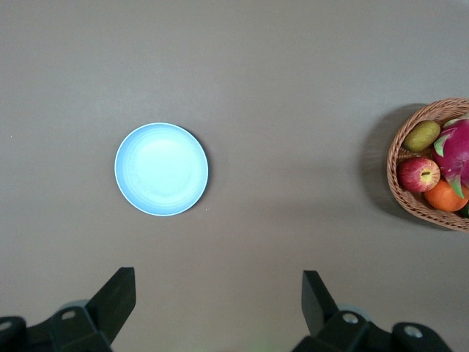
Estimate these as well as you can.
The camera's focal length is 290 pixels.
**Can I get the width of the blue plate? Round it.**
Roughly 8 in.

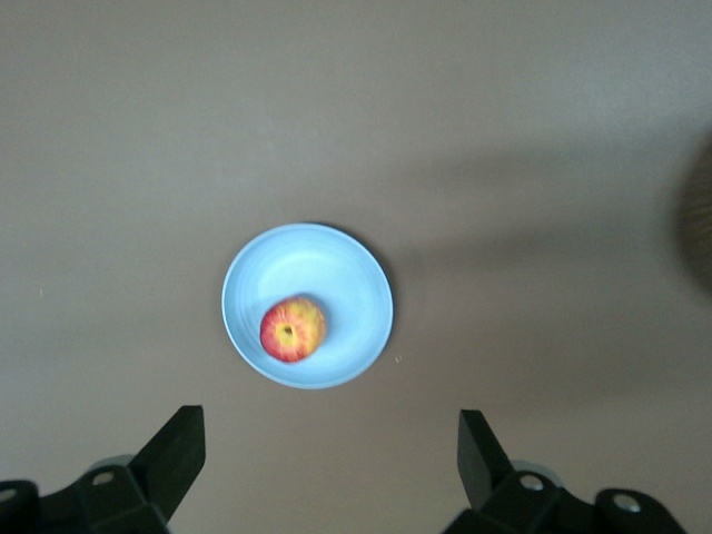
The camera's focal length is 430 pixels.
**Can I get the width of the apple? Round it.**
Roughly 3 in.

